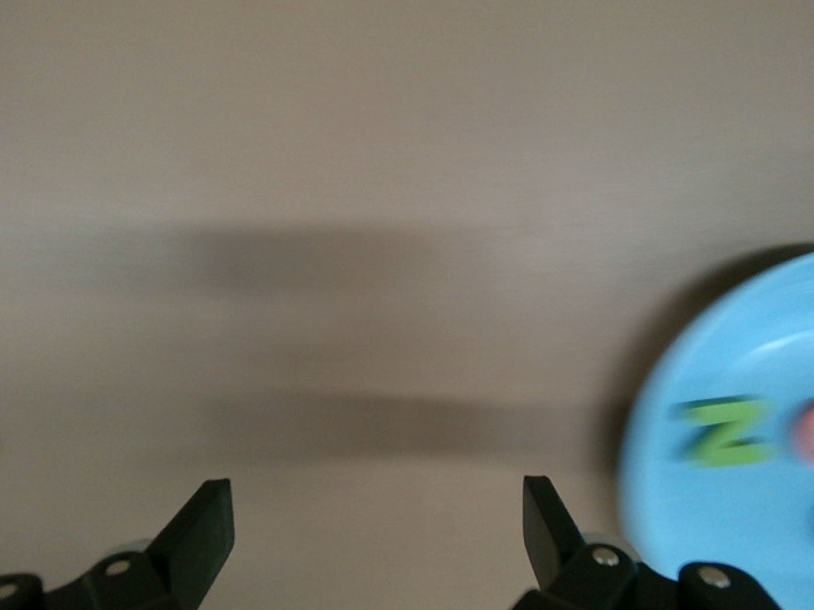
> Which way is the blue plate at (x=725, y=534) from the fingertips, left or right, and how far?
About 6.2 in right, I think.
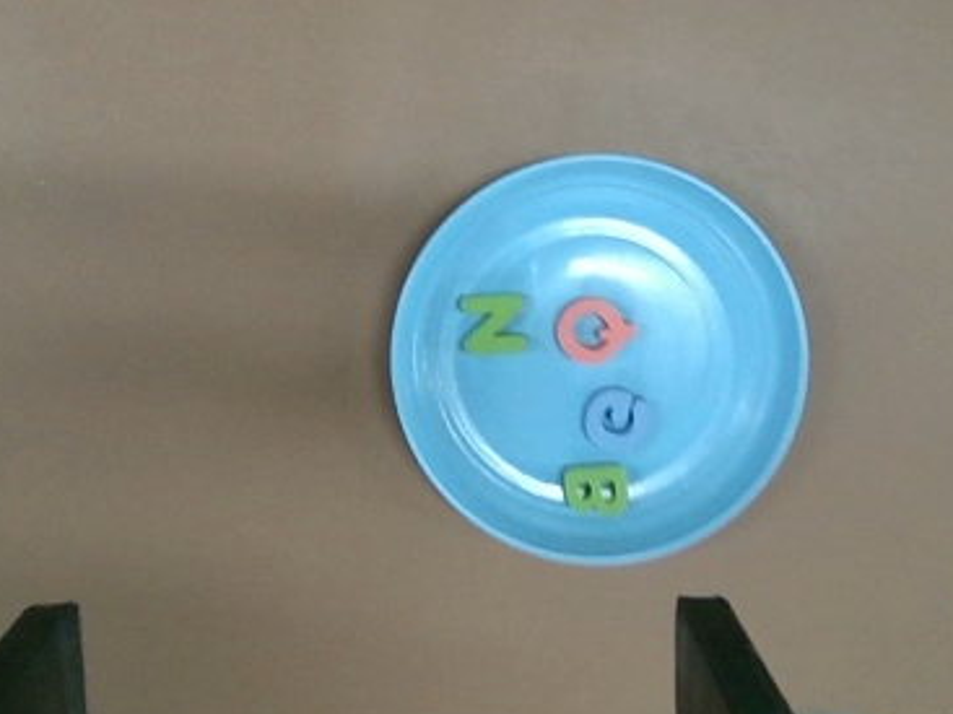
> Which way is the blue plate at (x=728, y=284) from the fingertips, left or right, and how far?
About 6.0 in right, I think.
